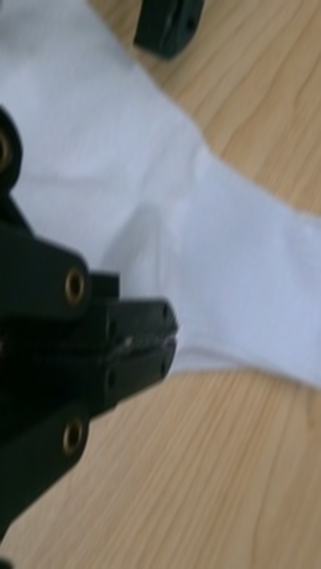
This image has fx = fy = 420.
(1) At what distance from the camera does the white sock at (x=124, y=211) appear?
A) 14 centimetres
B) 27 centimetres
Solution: A
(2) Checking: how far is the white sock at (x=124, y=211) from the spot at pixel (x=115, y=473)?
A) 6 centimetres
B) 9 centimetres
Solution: B
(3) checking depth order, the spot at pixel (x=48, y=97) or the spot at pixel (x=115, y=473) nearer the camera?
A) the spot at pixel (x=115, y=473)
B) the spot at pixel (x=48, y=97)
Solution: B
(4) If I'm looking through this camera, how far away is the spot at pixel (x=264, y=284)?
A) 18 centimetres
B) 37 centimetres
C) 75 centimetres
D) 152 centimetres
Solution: A
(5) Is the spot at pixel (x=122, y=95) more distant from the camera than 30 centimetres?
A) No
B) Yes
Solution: A
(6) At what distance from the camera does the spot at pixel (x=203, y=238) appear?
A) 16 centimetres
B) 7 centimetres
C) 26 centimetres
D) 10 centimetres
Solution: A
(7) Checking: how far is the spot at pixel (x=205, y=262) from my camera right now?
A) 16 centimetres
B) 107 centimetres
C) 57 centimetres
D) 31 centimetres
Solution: A
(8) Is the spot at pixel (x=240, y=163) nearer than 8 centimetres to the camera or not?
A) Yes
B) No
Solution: B
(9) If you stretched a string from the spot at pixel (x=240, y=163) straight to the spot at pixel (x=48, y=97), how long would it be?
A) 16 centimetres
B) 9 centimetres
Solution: B
